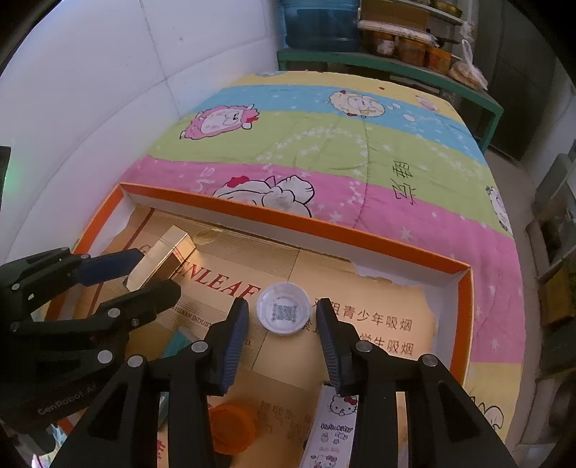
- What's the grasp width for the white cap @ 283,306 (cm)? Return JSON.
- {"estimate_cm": 3.1}
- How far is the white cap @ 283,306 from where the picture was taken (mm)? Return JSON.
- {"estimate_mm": 126}
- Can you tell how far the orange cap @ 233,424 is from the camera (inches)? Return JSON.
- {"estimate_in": 3.4}
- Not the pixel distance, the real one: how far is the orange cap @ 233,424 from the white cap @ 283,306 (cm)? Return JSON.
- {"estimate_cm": 7.6}
